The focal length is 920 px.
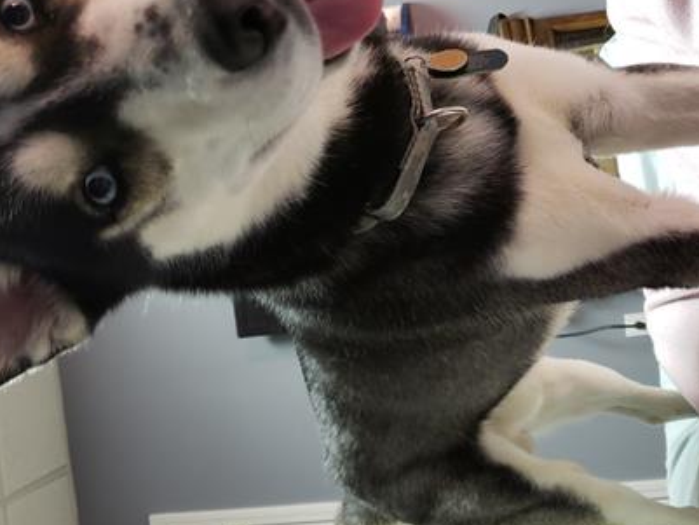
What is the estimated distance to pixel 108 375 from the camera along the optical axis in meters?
3.70

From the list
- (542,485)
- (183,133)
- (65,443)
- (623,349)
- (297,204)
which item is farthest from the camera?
(65,443)

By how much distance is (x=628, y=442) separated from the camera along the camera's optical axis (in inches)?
125

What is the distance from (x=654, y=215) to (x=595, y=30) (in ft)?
8.01

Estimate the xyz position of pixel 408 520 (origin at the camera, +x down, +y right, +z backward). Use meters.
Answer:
(0.44, 0.10, -1.56)

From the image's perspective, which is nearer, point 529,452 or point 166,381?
point 529,452

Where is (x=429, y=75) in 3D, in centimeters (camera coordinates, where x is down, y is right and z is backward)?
(-22, 10, -112)

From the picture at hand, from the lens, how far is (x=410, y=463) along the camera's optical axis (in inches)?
57.1

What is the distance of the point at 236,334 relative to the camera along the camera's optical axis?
3.48 m

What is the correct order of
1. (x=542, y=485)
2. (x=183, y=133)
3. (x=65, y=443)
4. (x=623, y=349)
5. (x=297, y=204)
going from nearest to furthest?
(x=183, y=133) < (x=297, y=204) < (x=542, y=485) < (x=623, y=349) < (x=65, y=443)

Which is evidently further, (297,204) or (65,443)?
(65,443)

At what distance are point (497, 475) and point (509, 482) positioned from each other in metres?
0.03

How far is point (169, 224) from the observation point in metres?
0.98

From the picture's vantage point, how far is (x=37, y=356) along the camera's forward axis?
102 centimetres

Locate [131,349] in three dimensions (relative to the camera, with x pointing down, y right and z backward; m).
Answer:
(0.34, -0.85, -3.63)

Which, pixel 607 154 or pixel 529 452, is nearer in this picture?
pixel 607 154

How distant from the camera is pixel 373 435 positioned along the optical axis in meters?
1.41

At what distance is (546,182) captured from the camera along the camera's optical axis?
102cm

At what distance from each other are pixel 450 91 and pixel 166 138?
0.39m

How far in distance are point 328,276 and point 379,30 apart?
12.7 inches

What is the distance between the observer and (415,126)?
1061 millimetres

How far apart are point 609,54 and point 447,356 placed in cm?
85

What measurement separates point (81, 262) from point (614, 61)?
3.68 ft
